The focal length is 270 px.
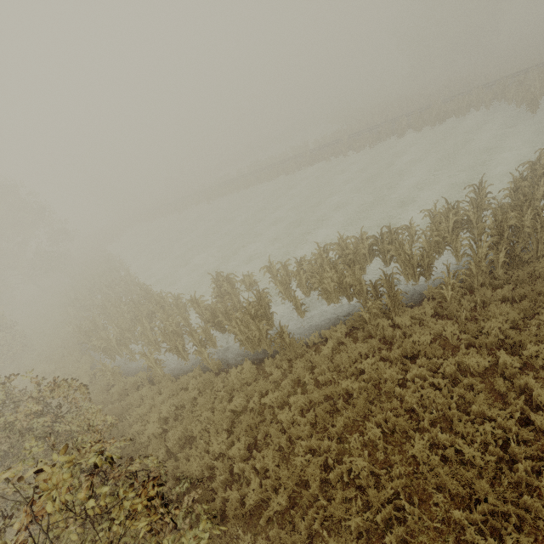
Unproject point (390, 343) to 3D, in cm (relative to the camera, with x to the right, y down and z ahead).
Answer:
(366, 222, 839)

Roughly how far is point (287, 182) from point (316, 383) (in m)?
28.0

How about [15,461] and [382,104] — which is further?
[382,104]

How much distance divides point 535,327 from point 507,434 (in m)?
3.31

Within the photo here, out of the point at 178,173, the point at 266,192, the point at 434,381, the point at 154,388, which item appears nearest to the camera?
the point at 434,381

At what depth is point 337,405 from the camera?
23.4 ft

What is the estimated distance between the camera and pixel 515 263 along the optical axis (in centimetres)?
852

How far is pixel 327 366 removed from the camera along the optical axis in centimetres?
842

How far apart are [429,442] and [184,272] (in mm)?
19289

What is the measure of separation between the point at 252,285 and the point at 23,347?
1636 centimetres

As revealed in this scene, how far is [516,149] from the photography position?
16.5m

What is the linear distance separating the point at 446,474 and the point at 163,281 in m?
20.6

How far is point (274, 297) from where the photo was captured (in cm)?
1359

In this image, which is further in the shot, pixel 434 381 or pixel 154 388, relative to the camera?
pixel 154 388

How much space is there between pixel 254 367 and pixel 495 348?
687 centimetres

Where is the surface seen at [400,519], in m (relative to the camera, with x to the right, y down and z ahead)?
(2.45, 4.72, 5.18)

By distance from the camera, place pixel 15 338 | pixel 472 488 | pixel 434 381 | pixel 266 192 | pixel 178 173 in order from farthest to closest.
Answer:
pixel 178 173 > pixel 266 192 > pixel 15 338 > pixel 434 381 > pixel 472 488

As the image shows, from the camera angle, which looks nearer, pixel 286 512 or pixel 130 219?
pixel 286 512

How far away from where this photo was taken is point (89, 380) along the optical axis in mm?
12891

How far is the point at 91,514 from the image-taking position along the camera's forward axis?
3.11m

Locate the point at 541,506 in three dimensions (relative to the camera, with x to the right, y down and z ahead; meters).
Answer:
(4.35, 3.78, 4.39)
